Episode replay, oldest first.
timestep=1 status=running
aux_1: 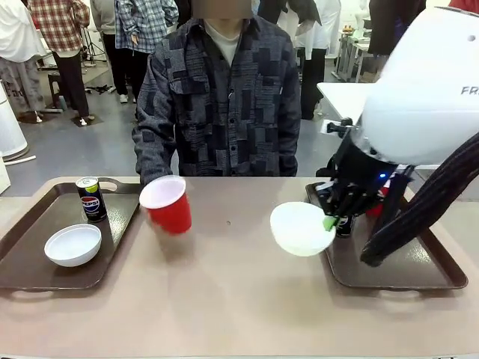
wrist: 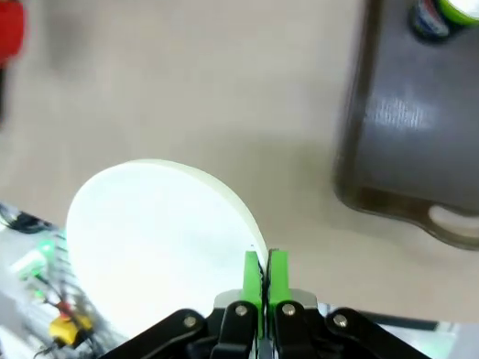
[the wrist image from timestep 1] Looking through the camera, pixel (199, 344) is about 9.3 centimeters away.
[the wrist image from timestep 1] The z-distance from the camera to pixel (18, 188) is 45.7 centimeters.
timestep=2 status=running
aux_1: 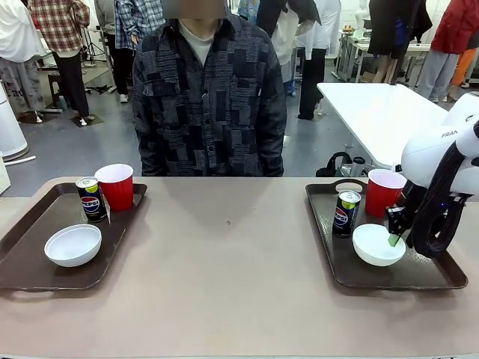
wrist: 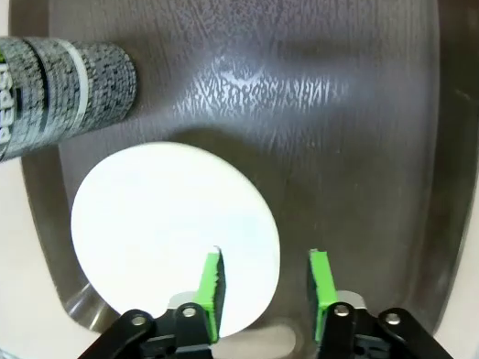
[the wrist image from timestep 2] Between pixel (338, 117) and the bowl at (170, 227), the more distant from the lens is pixel (338, 117).
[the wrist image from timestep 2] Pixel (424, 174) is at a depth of 17.8 centimeters.
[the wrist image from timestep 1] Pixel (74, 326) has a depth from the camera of 64.2 centimeters.
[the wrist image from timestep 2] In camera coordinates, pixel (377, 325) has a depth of 9.0 centimeters.
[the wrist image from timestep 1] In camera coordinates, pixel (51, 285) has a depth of 63.5 centimeters.
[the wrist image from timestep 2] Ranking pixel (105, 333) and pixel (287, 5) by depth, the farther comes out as pixel (287, 5).
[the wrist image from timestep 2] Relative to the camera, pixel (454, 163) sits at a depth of 16.3 centimeters.
